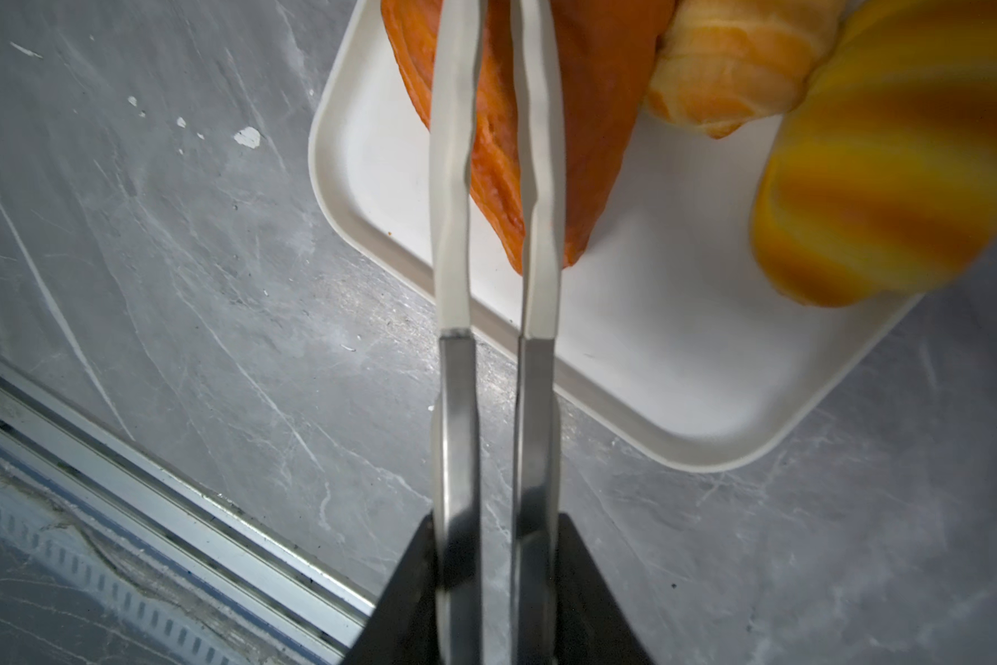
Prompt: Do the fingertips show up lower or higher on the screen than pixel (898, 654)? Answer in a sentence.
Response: In the frame, the fingertips appear higher than pixel (898, 654).

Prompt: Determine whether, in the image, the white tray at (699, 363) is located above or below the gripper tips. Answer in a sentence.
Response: In the image, the white tray at (699, 363) is above the gripper tips.

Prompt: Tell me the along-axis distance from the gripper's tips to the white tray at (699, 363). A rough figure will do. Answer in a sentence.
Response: The forward distance from the fingertips along the gripper's pointing direction to the white tray at (699, 363) is 7 centimetres.

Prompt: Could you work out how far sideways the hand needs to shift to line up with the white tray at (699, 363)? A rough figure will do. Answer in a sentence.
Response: The off-center distance of the white tray at (699, 363) from the gripper centerline is 9 centimetres to the right.

